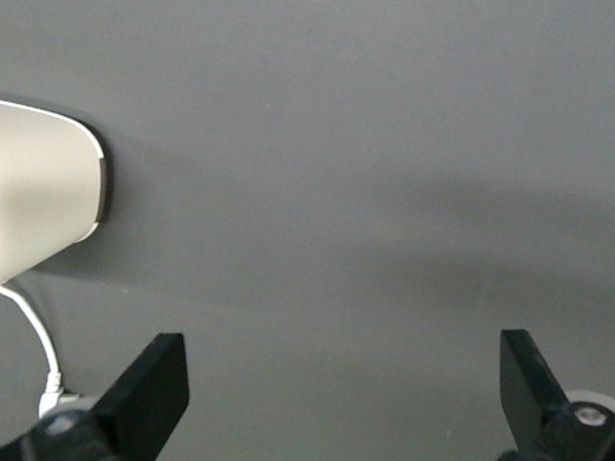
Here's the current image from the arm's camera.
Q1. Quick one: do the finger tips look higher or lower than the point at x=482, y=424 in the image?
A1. The finger tips are higher in the image.

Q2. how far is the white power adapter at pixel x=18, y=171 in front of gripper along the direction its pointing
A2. That'd be 0.266 m.

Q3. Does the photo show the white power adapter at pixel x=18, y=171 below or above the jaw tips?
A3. In the photo, the white power adapter at pixel x=18, y=171 is above the jaw tips.

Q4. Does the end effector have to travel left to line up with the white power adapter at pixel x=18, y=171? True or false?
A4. True

